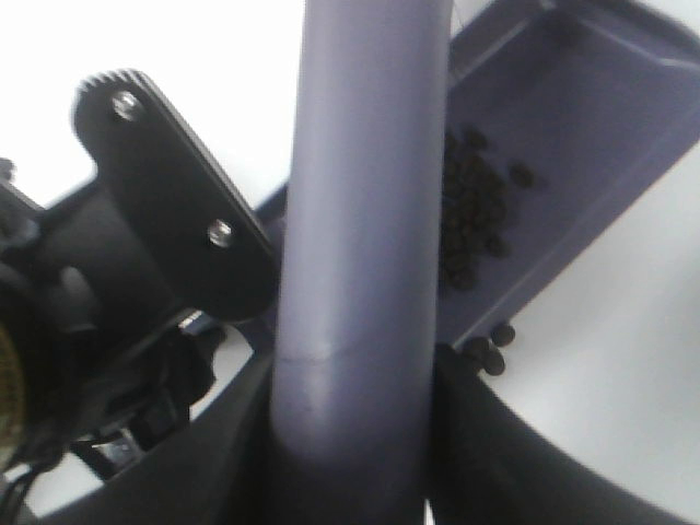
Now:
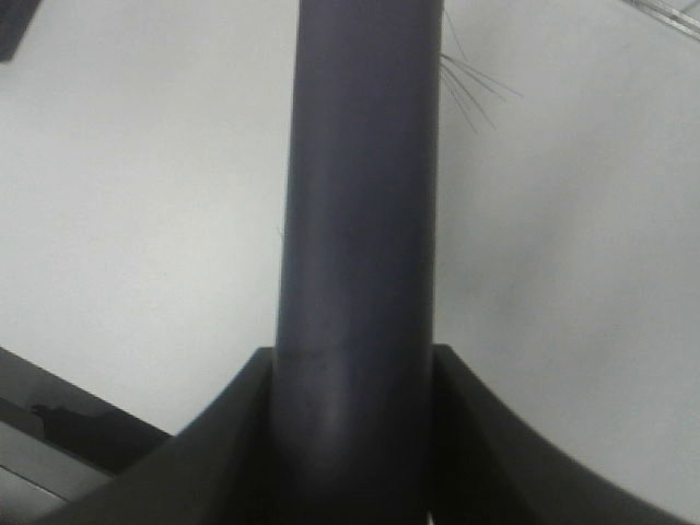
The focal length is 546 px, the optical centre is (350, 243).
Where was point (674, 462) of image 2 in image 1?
out of view
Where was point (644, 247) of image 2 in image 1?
out of view
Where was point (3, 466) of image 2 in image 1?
out of view
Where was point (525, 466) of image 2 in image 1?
on the gripper
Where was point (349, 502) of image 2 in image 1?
moved
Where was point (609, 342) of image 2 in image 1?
out of view
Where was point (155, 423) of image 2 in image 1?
out of view
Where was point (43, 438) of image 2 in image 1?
out of view
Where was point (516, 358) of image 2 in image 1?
out of view
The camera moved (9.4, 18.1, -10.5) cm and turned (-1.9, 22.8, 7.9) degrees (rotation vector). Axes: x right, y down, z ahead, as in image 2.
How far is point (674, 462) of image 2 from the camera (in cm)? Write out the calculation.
Same point in image 1: out of view, so can't triangulate
Estimated depth ≈ 36.0 cm
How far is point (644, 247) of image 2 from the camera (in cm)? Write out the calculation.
Same point in image 1: out of view, so can't triangulate
Estimated depth ≈ 35.8 cm
